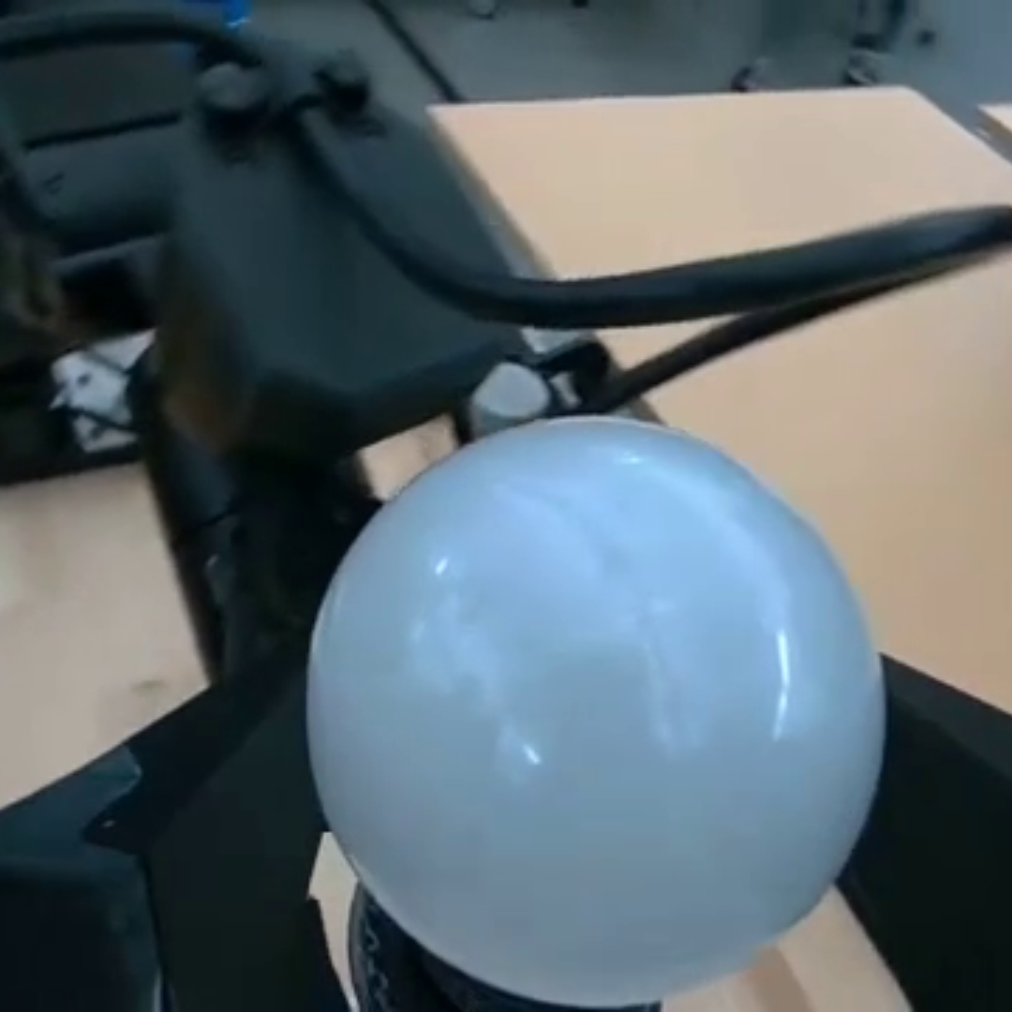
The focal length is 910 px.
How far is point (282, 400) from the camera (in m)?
0.166
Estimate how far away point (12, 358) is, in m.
0.520
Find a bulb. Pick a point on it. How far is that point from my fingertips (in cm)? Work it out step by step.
Where the fingertips would meet: pixel (582, 667), depth ≈ 10.9 cm
Bulb: pixel (594, 701), depth ≈ 8.0 cm
Ahead = object depth − fingertip depth = 8.0 − 10.9 = -2.9 cm
Right of the fingertips ≈ -0.2 cm
Down from the fingertips ≈ -0.2 cm
Straight-line distance = √(ahead² + right² + down²) = √((-2.9)² + (-0.2)² + (-0.2)²) = 2.9 cm
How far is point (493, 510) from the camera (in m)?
0.088
